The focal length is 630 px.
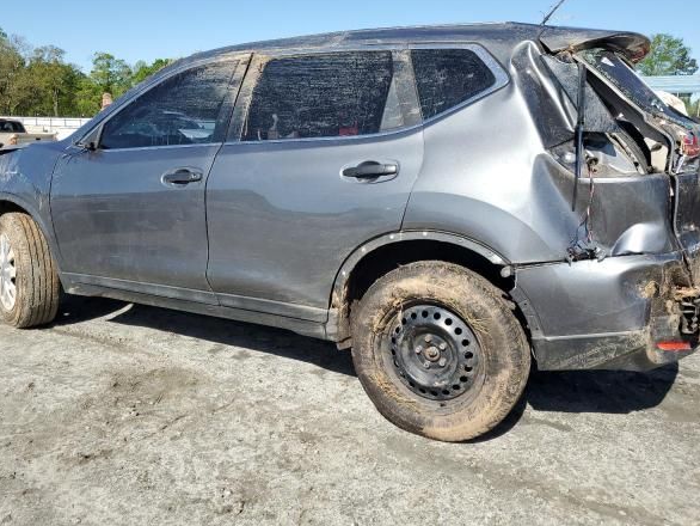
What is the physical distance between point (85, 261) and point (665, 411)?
3496mm

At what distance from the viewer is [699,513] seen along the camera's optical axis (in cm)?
243

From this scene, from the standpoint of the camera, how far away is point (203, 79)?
3.60 m

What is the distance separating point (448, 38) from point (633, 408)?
2.14 m

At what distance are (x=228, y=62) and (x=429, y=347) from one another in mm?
1960

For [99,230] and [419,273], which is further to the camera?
[99,230]

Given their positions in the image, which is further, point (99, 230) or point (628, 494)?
point (99, 230)

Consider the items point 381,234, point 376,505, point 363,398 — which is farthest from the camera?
point 363,398

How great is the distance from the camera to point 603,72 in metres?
2.80

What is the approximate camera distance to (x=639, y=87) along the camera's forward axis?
9.94ft

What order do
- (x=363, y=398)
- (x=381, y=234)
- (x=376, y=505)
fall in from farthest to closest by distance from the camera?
1. (x=363, y=398)
2. (x=381, y=234)
3. (x=376, y=505)

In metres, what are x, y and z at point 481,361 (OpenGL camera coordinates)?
(0.59, -0.44, -2.82)

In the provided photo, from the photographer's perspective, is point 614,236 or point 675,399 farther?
point 675,399

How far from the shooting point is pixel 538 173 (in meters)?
2.62

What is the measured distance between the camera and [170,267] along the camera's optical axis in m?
3.59

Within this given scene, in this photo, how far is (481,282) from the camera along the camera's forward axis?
2.81 meters

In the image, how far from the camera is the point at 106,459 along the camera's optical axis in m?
2.78

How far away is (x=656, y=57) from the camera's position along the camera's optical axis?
254ft

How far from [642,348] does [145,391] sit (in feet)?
8.32

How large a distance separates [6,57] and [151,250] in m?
61.5

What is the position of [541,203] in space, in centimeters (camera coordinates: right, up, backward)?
(79, 24, -261)

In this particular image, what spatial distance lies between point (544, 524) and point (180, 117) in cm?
282

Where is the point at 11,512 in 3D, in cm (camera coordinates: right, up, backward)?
(-131, -96, -241)
